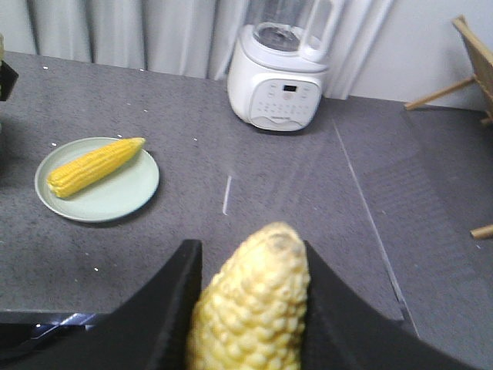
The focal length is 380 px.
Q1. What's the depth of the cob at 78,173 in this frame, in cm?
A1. 61.2 centimetres

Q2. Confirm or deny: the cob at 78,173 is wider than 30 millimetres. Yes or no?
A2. yes

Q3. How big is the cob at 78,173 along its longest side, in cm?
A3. 17.6 centimetres

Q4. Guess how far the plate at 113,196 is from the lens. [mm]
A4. 644 millimetres

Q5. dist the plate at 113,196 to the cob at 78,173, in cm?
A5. 6.8 centimetres

